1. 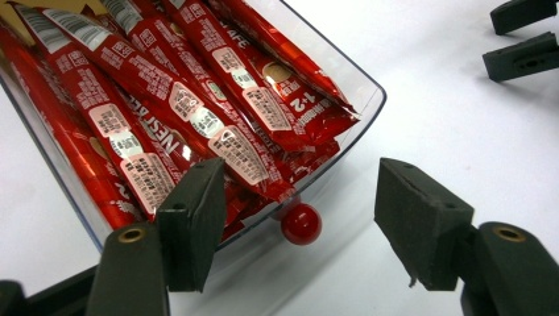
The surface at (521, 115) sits 19.8cm from the camera.
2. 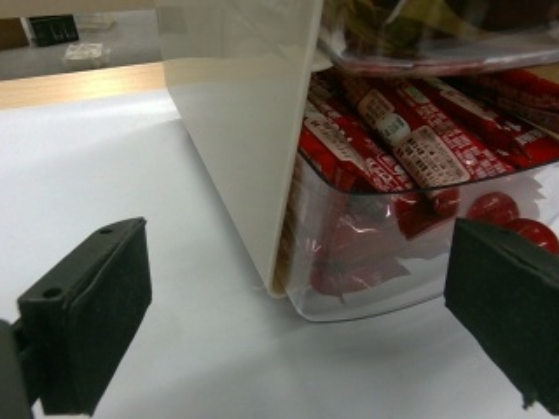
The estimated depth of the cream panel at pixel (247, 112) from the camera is 9.5cm.
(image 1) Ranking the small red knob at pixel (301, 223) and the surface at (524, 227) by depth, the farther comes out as the surface at (524, 227).
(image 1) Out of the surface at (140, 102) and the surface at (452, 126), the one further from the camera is the surface at (452, 126).
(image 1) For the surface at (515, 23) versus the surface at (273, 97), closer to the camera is the surface at (273, 97).
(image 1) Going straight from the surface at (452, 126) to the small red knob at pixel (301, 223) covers 14.2cm.
